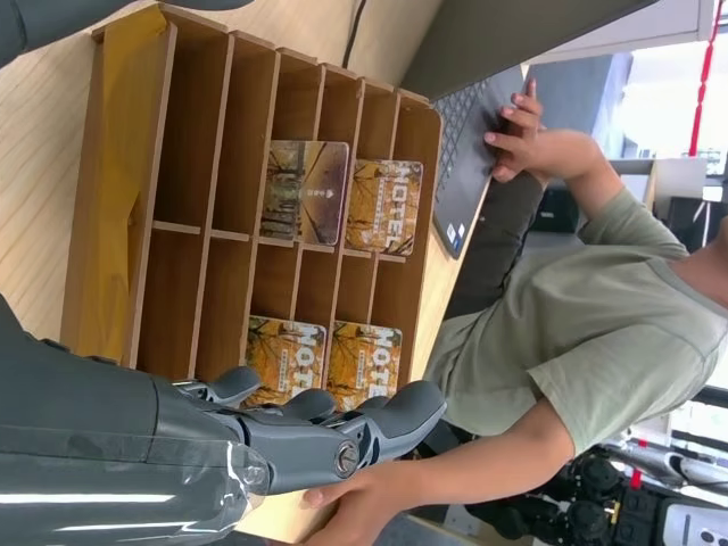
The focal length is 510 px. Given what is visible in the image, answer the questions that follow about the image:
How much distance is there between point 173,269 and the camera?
276mm

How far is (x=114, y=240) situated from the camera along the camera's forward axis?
0.25m

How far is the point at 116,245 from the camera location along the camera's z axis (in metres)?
0.25

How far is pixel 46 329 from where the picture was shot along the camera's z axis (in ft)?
0.89

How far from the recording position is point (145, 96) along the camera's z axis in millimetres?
235

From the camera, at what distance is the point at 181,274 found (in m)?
0.27

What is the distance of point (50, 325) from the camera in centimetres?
27.2
